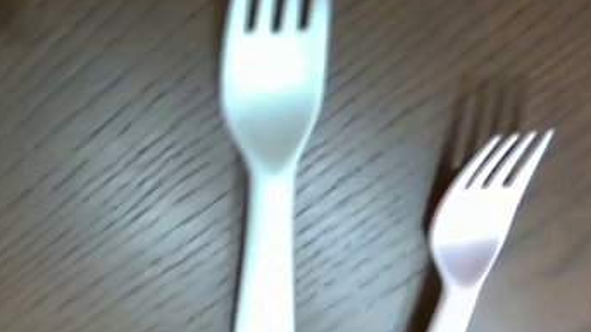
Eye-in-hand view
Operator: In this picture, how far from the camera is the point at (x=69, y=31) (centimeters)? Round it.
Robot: The point at (x=69, y=31) lies at roughly 13 cm from the camera.
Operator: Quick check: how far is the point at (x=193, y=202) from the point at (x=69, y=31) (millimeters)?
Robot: Measured point to point, the point at (x=193, y=202) and the point at (x=69, y=31) are 57 mm apart.
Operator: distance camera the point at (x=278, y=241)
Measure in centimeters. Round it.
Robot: Relative to the camera, the point at (x=278, y=241) sits at a depth of 16 cm.
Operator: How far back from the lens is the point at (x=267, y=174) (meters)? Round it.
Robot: The point at (x=267, y=174) sits 0.15 m from the camera.
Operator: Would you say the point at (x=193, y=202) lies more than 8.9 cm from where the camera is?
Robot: yes
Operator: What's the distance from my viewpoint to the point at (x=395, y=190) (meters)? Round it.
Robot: From where the picture was taken, the point at (x=395, y=190) is about 0.17 m away.
